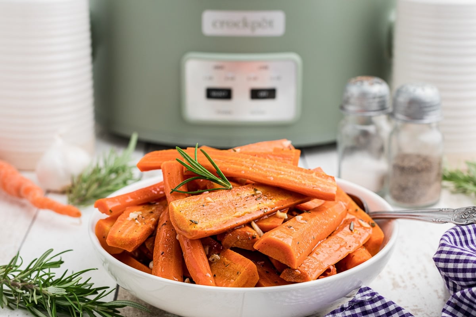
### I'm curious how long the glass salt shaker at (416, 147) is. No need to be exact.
Best guess, 4 in.

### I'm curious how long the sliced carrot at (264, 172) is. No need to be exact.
Best guess, 5 in.

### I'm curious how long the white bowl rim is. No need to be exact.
Best guess, 7 in.

